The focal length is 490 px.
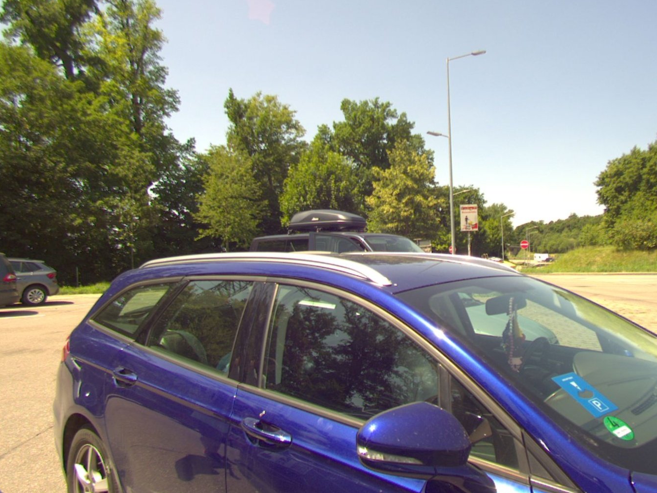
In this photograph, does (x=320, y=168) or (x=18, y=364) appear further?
(x=320, y=168)

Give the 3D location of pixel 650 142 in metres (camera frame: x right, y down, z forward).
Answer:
(32.38, -10.13, 46.35)

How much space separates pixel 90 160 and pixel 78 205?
3.08m

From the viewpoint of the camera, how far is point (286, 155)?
168 feet

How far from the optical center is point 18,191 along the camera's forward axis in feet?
85.5

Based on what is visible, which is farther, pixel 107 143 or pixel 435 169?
pixel 107 143

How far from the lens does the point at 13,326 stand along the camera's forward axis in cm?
1200

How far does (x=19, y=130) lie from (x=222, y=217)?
1184cm

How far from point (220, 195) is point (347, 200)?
8749mm

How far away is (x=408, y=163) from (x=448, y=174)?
305 cm

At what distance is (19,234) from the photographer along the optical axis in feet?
94.3

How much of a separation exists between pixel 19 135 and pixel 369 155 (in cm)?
4922

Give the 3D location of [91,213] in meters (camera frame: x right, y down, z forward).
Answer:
(-13.45, -1.87, 29.71)

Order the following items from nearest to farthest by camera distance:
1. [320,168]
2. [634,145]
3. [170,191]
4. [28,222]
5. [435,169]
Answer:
[435,169]
[28,222]
[320,168]
[170,191]
[634,145]

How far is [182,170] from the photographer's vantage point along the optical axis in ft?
139

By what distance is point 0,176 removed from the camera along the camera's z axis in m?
25.0

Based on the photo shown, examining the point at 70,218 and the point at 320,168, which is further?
the point at 320,168

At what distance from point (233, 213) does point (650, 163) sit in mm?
37093

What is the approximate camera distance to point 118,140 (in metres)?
33.5

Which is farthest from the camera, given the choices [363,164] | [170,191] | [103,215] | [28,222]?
[363,164]

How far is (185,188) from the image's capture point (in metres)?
41.5

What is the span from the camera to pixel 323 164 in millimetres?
37562

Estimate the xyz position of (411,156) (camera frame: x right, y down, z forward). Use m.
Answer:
(4.37, -4.54, 25.16)
